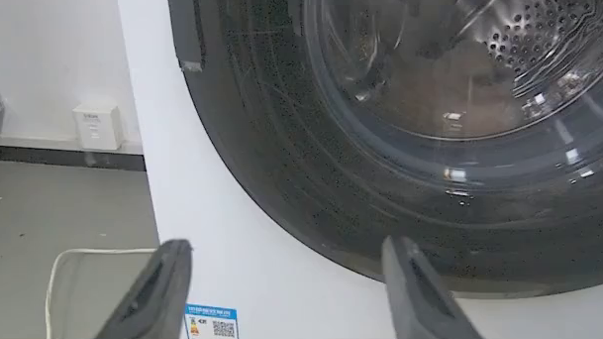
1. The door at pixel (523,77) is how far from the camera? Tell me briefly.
The door at pixel (523,77) sits 426mm from the camera.
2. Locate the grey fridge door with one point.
I don't see the grey fridge door anywhere in the frame.
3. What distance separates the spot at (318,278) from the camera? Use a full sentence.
Seen from the camera, the spot at (318,278) lies at a depth of 514mm.
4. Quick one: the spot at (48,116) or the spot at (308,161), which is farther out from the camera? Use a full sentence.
Of the spot at (308,161) and the spot at (48,116), the one sitting further away is the spot at (48,116).
